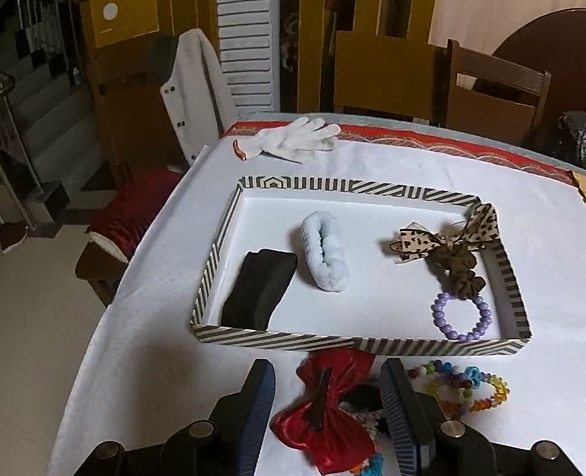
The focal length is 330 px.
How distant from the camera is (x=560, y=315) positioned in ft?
0.976

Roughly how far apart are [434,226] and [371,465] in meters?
0.308

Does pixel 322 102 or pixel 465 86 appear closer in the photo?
pixel 465 86

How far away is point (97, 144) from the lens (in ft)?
7.032

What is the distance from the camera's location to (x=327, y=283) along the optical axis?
0.317 metres

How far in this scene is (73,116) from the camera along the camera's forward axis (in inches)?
79.84

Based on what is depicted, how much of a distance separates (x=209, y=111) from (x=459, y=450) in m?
1.070

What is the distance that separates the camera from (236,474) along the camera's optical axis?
6.1cm

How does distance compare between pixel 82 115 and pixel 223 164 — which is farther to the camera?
pixel 82 115

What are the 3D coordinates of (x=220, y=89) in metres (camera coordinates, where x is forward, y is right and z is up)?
(0.955, -0.241, 0.479)

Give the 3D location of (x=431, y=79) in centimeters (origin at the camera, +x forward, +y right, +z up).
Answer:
(90.5, 42.6, 53.2)

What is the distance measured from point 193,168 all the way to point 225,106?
0.537 m

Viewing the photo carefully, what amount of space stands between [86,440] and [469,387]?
372 mm

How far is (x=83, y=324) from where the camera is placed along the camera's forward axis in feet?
3.837

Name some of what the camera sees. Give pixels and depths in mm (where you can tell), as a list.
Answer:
- striped tray (360, 344): 265 mm
- brown scrunchie (450, 248): 354 mm
- white glove (294, 138): 563 mm
- pale blue scrunchie (327, 257): 318 mm
- purple bead bracelet (461, 316)
- red satin bow (328, 412): 223 mm

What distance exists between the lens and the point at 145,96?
0.929 m

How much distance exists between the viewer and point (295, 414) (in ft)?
0.750

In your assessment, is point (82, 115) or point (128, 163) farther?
point (82, 115)
